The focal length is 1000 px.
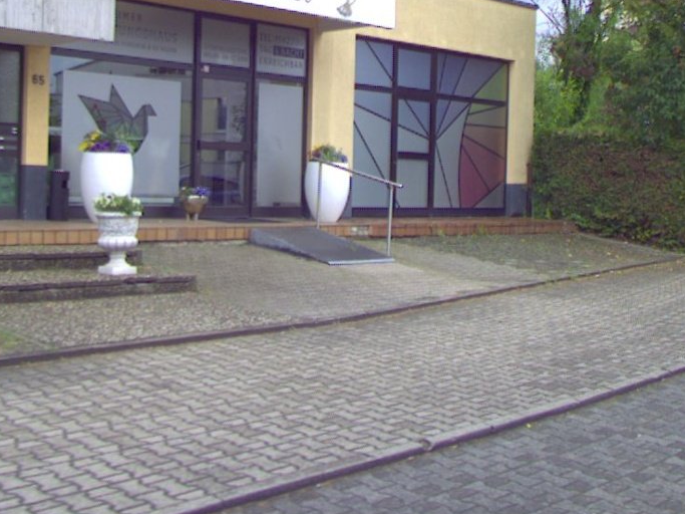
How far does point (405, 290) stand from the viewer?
34.9 feet

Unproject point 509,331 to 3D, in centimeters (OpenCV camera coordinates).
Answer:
(142, 61, 880)

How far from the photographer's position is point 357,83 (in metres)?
16.2

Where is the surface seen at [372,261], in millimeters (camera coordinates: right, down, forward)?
(350, 50, 12300)

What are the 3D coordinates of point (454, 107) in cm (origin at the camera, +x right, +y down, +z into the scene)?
(200, -259, 1804)

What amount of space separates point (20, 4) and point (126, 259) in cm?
305

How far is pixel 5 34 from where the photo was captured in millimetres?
11282

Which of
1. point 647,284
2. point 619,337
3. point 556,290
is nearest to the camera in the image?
point 619,337

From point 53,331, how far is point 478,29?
1258 cm

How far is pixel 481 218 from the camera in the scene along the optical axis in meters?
16.5

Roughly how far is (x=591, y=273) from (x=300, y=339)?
21.7 ft

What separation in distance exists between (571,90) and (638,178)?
604 cm

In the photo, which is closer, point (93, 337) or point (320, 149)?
point (93, 337)

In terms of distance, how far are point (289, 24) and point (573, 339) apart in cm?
818

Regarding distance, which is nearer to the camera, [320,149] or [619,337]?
[619,337]

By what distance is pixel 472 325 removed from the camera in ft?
29.5

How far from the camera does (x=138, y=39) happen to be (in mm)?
13041

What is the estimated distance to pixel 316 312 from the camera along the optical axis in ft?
29.3

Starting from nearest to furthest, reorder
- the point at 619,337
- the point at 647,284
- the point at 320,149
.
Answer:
1. the point at 619,337
2. the point at 647,284
3. the point at 320,149

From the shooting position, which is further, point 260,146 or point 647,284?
point 260,146

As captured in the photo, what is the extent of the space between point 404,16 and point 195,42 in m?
4.39

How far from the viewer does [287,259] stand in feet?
38.5

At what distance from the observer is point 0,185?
11943 mm
